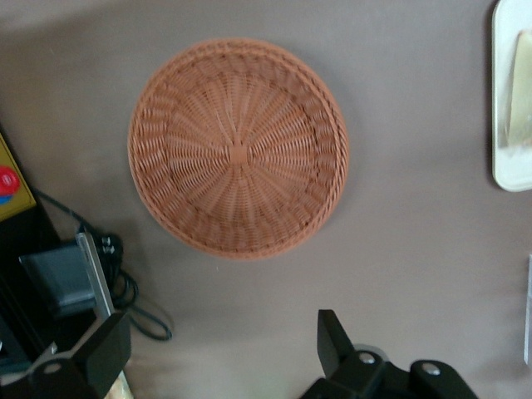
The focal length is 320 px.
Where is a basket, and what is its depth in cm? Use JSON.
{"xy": [237, 145], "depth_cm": 46.4}
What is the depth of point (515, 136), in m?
0.447
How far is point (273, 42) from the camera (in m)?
0.428
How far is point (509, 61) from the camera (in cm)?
41.7
